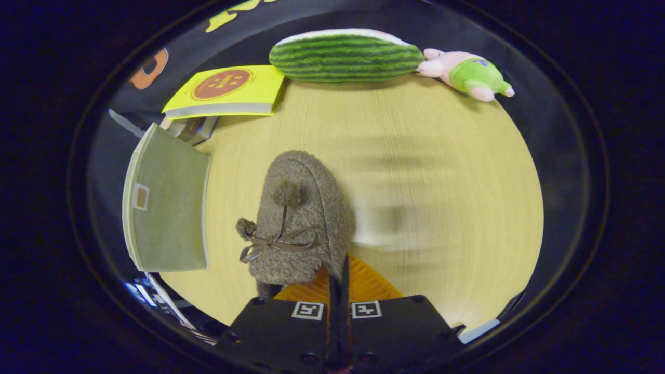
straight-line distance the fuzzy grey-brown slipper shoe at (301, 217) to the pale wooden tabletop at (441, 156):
212 mm
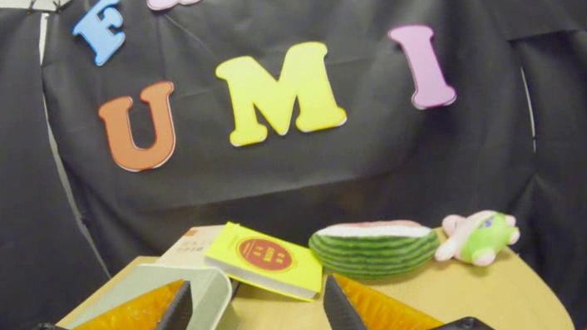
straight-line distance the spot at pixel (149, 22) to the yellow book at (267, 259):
1000 mm
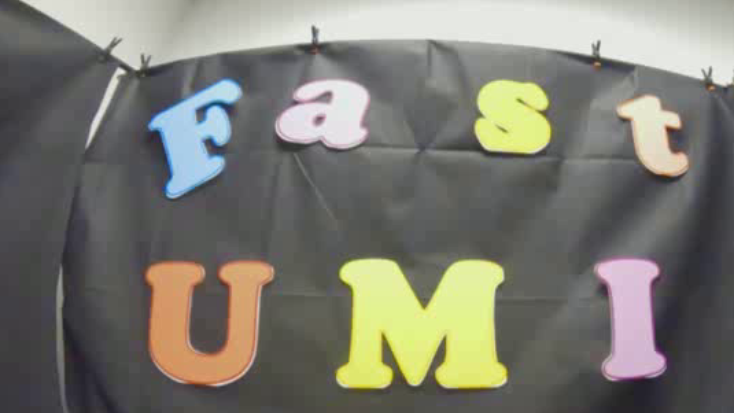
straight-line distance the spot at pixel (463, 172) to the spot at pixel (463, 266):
259 mm
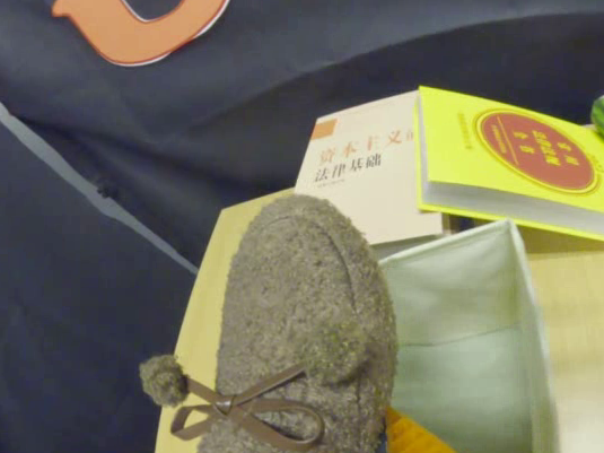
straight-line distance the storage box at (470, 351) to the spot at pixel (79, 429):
803 mm
